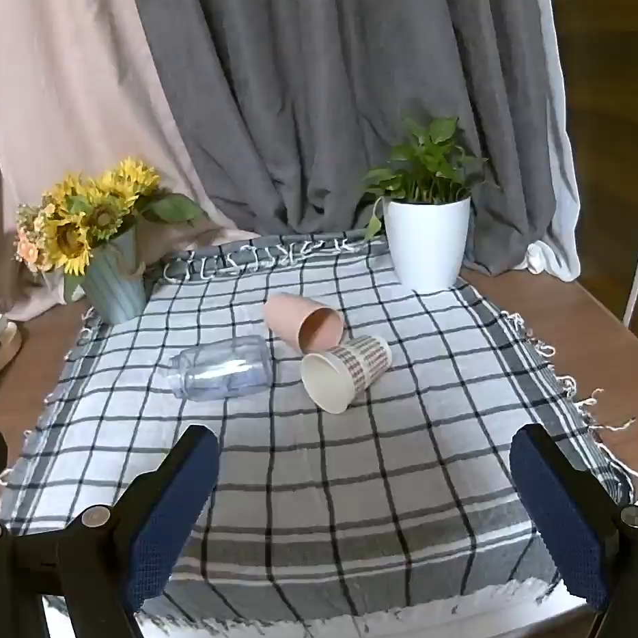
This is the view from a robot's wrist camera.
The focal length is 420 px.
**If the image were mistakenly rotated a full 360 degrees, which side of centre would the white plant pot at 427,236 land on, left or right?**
right

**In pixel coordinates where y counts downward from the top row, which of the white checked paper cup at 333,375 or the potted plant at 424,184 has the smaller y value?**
the potted plant

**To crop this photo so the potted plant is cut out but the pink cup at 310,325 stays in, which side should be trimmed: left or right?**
right

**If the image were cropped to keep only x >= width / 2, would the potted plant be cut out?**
no

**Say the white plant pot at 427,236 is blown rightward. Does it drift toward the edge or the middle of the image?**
the edge

